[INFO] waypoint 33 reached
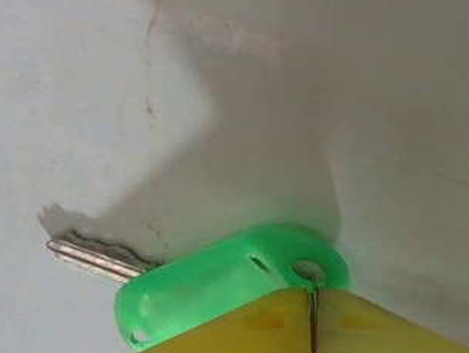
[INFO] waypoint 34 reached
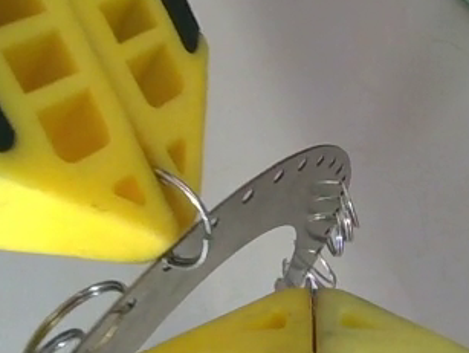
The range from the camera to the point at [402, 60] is 387 mm.
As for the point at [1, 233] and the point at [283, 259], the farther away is the point at [283, 259].
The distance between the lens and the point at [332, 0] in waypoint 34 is 416 mm.
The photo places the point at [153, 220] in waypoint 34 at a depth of 109 mm.
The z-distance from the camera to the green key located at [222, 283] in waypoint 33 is 102 mm.
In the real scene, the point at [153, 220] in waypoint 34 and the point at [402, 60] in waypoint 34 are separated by 317 mm, point to point.
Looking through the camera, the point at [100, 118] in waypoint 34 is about 104 mm away.
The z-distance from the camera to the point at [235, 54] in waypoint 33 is 84 mm.
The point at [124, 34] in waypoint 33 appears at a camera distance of 88 mm.
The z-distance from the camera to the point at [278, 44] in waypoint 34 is 400 mm.
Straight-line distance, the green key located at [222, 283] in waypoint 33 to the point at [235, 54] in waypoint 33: 39 mm.
